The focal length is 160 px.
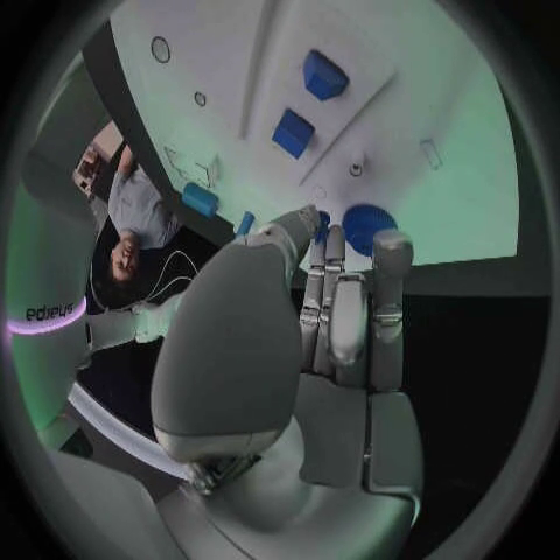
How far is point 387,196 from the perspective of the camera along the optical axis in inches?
4.17

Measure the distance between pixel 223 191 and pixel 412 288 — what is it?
1.082 ft

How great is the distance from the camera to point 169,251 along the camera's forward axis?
871 mm

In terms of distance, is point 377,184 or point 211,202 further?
point 211,202

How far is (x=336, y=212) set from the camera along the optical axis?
6.23 inches

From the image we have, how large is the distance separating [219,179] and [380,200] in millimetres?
196

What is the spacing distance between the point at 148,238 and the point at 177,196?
71.8 centimetres

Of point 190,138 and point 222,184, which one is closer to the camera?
point 190,138

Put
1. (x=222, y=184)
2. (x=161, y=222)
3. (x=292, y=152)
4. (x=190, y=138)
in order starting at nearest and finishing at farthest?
1. (x=292, y=152)
2. (x=190, y=138)
3. (x=222, y=184)
4. (x=161, y=222)

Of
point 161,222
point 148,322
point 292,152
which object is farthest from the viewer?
point 161,222

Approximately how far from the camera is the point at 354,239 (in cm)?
14.9

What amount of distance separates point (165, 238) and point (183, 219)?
49.8 cm

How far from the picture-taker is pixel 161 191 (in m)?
0.346

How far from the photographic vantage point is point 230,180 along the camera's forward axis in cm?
18.4

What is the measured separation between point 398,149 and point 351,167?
3.5 cm

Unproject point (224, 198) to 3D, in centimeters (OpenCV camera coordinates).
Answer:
(-9.3, -10.6, 23.5)

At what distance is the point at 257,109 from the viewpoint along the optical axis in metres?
0.090

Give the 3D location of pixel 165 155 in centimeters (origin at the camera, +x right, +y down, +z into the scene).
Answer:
(-18.3, -15.8, 17.8)

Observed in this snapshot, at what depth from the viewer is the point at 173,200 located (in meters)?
0.369

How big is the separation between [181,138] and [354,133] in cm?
17.9

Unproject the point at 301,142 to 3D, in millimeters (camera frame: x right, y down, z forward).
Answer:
(12, -67, 82)

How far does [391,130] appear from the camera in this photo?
64 mm
